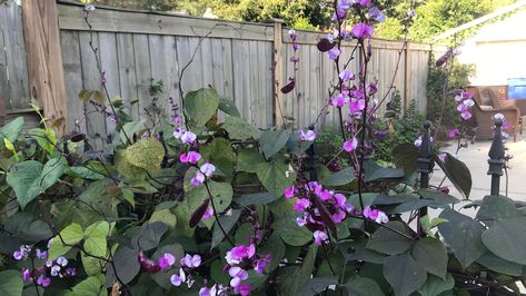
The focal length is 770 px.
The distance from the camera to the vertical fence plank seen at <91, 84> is 4.5 metres.
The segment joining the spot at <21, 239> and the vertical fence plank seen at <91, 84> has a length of 2.4 metres.
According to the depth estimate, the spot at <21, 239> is 2.3 metres from the camera.
